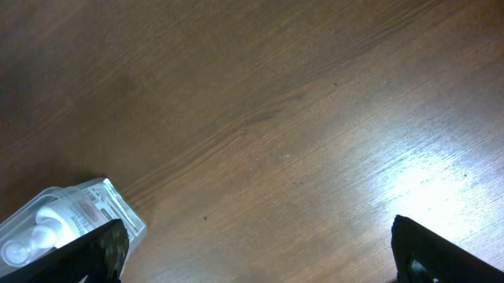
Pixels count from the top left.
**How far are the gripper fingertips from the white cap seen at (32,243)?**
Straight-line range from the fingertips to the white cap seen at (32,243): 12.0 in.

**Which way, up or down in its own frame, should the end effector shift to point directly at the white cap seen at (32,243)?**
To aim directly at the white cap seen at (32,243), the end effector must shift, in its own frame, down.

